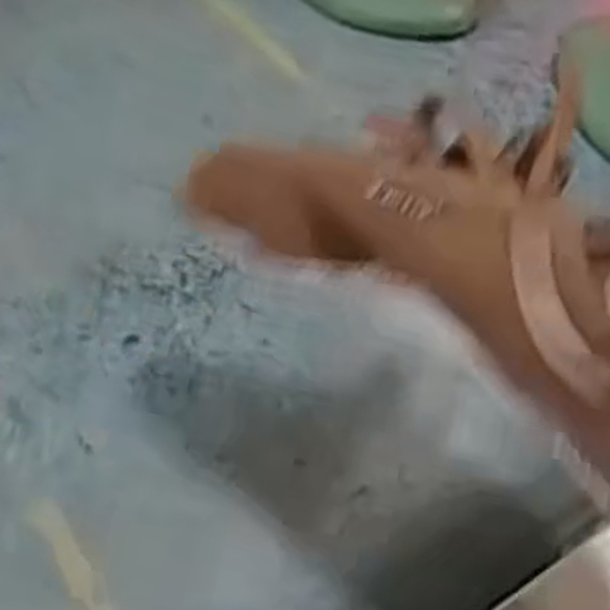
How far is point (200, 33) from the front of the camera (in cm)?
80.6

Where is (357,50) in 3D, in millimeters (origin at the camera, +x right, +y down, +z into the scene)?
(41, -196, 782)

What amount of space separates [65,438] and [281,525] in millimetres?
142

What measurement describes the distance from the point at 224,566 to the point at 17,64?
45.6 centimetres

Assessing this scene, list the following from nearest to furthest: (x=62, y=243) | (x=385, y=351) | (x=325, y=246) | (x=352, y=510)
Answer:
1. (x=325, y=246)
2. (x=352, y=510)
3. (x=385, y=351)
4. (x=62, y=243)

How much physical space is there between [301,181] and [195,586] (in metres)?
0.28

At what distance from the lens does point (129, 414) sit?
1.988 feet

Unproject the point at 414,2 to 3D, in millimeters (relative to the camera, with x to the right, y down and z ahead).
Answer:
(84, -231, 776)

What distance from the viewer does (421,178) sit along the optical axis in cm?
33.0

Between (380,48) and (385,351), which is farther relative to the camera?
(380,48)

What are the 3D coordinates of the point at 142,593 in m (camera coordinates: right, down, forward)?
(-0.087, 0.154, 0.540)

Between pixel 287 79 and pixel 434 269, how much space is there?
0.48 m

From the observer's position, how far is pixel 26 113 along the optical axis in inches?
30.10

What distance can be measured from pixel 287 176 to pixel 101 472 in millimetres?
293

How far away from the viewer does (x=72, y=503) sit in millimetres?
576

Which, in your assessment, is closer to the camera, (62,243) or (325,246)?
(325,246)

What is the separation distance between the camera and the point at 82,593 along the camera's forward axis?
0.54m

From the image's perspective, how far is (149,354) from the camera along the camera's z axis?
2.060 ft

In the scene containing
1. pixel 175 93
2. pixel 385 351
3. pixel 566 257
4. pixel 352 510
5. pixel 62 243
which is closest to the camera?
pixel 566 257

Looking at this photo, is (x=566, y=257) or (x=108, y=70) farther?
(x=108, y=70)

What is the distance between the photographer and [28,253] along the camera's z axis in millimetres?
681

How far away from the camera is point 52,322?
2.130 ft

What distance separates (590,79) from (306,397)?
0.31 metres
